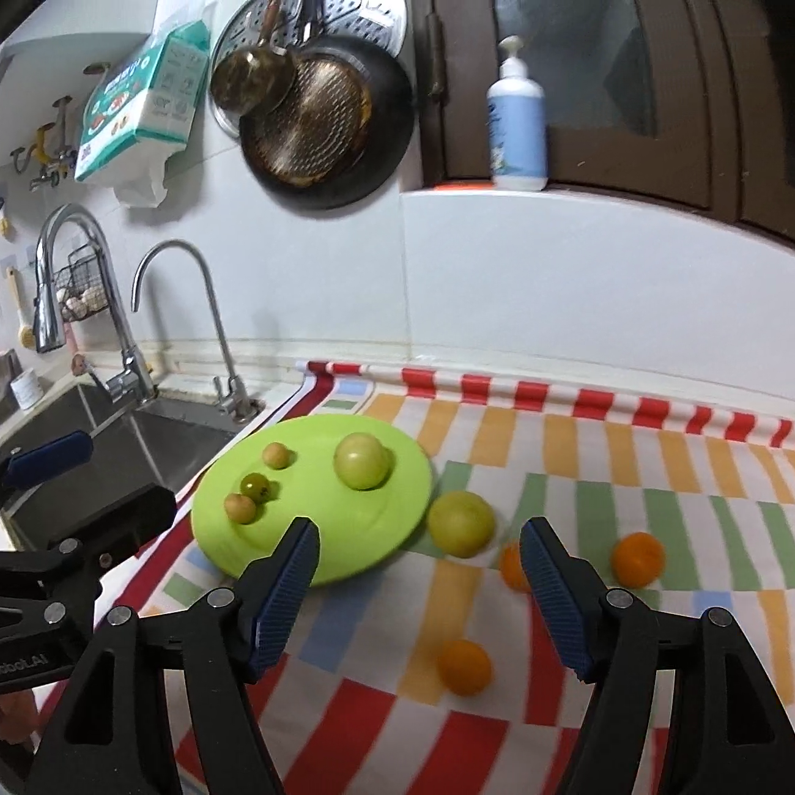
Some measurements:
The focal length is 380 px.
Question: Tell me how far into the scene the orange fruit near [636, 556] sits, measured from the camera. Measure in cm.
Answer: 22 cm

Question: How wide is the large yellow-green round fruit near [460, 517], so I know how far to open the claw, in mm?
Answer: 49 mm

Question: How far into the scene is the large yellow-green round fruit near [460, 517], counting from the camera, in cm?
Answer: 25 cm

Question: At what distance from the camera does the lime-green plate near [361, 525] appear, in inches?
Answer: 12 in

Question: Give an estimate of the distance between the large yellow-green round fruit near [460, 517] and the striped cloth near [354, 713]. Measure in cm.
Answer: 15 cm

